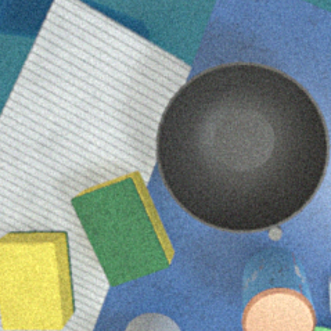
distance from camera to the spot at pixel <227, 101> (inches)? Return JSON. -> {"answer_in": 19.5}
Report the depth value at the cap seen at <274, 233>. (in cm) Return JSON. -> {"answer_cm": 50.5}
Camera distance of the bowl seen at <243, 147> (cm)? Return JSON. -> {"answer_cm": 50.6}
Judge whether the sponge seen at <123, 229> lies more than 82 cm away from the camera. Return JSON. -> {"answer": false}
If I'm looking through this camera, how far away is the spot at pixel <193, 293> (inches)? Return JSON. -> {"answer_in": 22.1}
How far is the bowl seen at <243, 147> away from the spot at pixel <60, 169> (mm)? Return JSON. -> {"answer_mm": 212}
